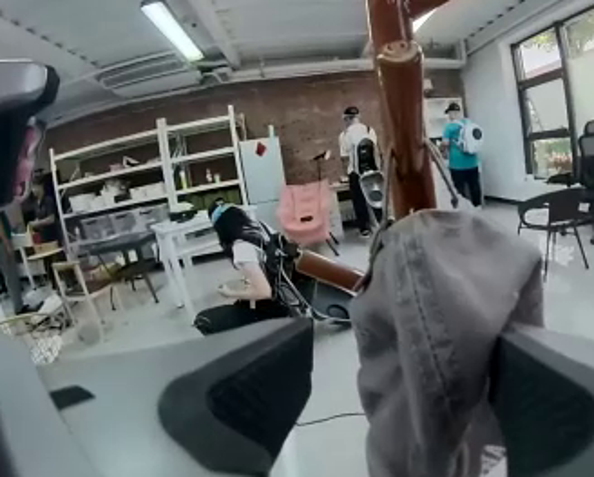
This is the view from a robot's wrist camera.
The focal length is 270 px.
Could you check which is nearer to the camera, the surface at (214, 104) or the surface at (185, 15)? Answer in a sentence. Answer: The closer one is the surface at (185, 15).
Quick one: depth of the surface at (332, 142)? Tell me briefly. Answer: Somewhere near 414 centimetres.
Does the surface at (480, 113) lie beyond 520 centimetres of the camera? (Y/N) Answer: N
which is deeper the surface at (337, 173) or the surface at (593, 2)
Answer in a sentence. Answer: The surface at (337, 173) is further.
